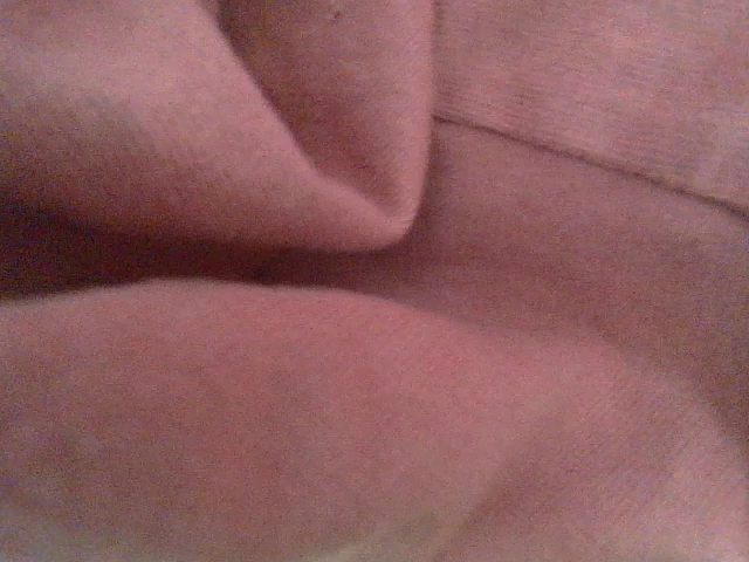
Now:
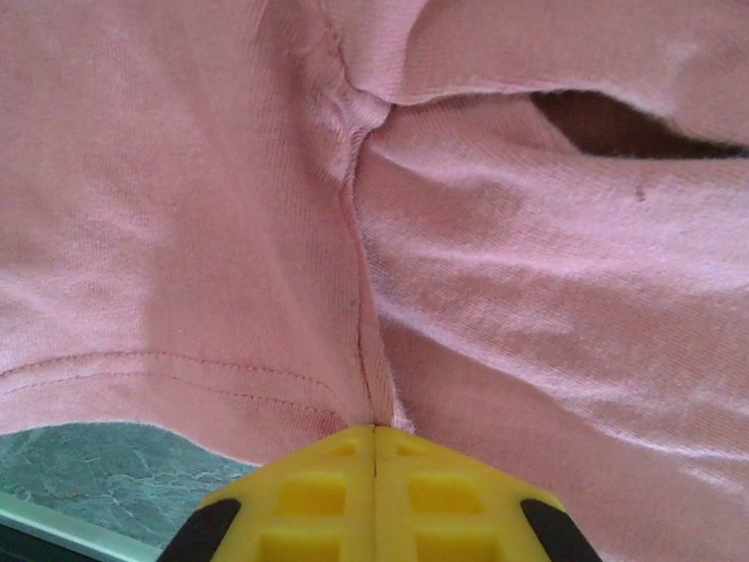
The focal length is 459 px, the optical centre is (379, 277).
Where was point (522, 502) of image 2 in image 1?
on the gripper
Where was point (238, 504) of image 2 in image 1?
on the gripper
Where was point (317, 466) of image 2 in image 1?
moved
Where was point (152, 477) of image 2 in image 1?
out of view
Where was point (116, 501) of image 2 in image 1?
out of view
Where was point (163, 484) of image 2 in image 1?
out of view
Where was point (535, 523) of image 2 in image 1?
on the gripper
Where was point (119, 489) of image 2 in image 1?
out of view
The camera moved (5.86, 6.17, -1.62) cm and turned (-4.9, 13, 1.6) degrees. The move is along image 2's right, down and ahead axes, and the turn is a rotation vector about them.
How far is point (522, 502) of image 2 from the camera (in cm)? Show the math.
Match in image 1: it moves with the camera, so can't triangulate
Estimated depth ~ 6.3 cm
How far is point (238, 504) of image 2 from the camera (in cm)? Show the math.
Match in image 1: it moves with the camera, so can't triangulate
Estimated depth ~ 6.2 cm
